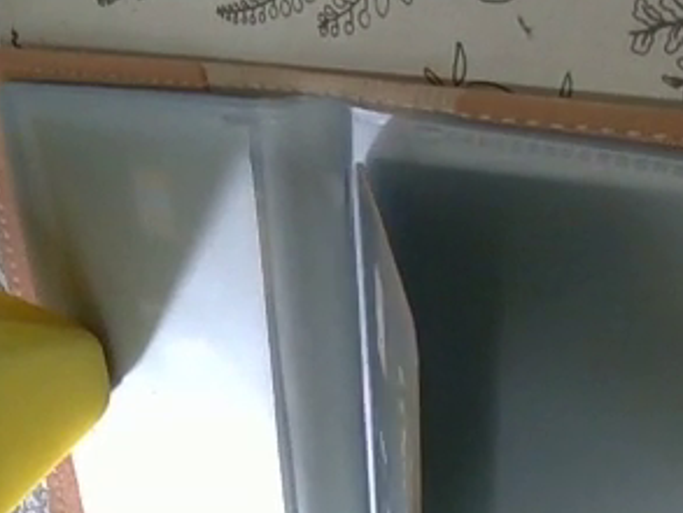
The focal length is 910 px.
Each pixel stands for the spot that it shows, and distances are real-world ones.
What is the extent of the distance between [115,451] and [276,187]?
7.4cm

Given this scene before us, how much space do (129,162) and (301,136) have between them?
0.108ft

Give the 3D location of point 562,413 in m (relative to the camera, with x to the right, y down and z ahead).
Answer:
(0.028, 0.020, 0.113)

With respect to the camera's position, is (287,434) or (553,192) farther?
(287,434)

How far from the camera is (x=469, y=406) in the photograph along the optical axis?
122 millimetres

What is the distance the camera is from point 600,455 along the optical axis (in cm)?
11.1

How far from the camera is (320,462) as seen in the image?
14.1cm

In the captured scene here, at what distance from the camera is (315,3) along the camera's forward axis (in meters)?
0.124

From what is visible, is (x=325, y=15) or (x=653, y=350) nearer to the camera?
(x=653, y=350)

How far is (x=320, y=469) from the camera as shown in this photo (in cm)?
14.2

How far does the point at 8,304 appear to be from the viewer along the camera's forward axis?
6.48 inches

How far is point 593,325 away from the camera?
0.107 metres

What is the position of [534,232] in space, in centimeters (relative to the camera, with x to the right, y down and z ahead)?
(2.3, -0.3, 10.8)

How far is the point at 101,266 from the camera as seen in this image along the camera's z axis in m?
0.156

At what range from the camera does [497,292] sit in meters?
0.114

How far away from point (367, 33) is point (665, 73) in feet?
0.131

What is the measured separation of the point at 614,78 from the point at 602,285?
0.024 m

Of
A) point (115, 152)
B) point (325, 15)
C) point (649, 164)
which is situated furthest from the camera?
point (115, 152)

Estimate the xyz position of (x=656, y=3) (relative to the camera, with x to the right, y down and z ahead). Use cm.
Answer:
(3.4, -2.7, 9.7)

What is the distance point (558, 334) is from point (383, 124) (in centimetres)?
3.5

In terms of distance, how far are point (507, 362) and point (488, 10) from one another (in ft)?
0.143

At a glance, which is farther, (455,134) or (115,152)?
(115,152)

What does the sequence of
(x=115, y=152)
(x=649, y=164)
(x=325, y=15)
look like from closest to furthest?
1. (x=649, y=164)
2. (x=325, y=15)
3. (x=115, y=152)
